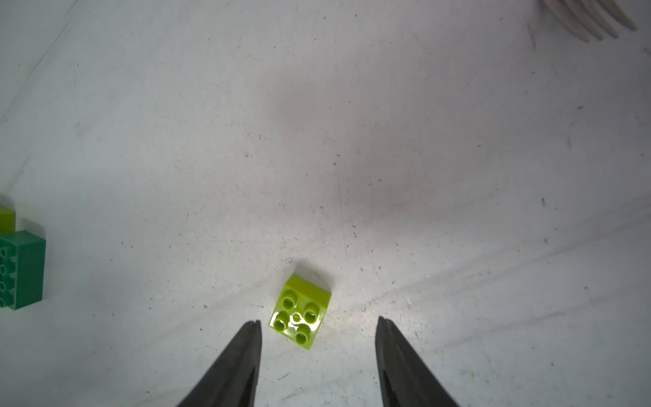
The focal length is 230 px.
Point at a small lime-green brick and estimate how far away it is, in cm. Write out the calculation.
Position in the image: (301, 306)
Edges: (277, 301), (322, 320)
Size in the image = sqrt((322 - 277)^2 + (320 - 301)^2) = 49 px
True size: about 3.0 cm
Depth = focal length * true size / size in the image = 230 * 3.0 / 49 = 14.1 cm
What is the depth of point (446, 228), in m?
0.144
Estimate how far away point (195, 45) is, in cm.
17.1
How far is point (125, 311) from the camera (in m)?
0.210
